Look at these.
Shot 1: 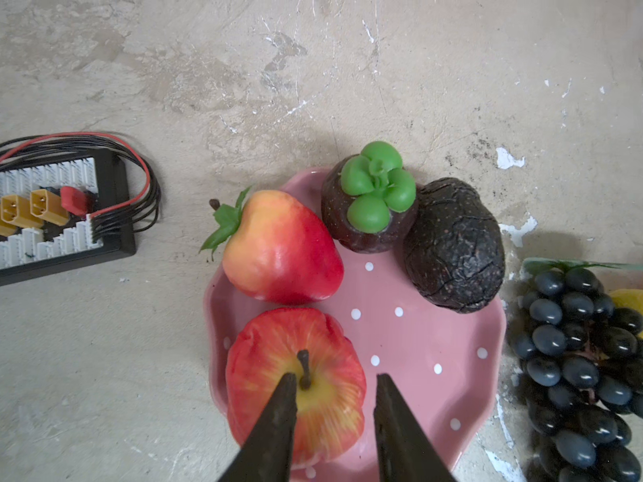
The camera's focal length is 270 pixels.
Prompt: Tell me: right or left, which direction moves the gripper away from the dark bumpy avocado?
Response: Left.

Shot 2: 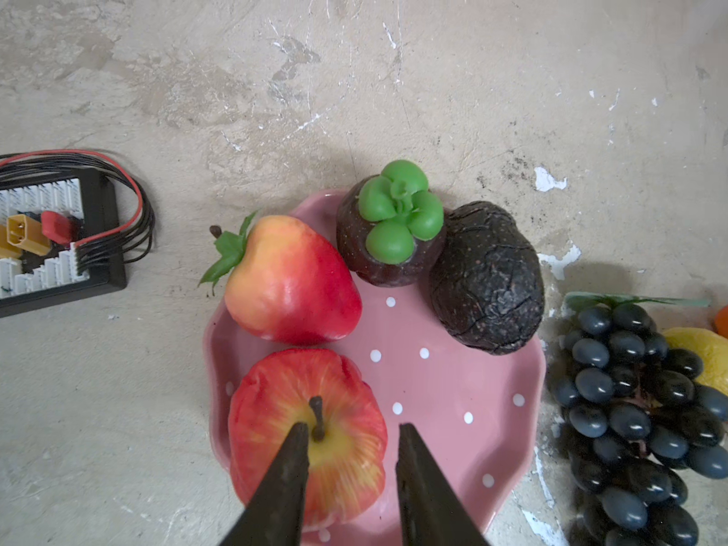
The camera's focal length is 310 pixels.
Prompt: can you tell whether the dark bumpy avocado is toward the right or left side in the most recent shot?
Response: Right.

